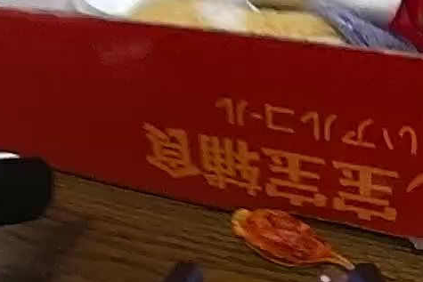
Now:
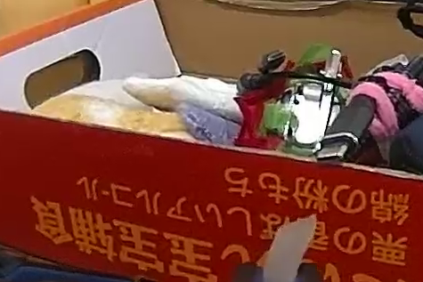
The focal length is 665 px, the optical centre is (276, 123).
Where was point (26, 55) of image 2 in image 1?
out of view
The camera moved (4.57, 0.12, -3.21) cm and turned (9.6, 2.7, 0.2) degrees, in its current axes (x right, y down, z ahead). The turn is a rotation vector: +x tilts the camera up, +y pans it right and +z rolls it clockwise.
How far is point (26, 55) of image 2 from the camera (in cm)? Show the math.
Same point in image 1: out of view, so can't triangulate
Depth: about 35.6 cm
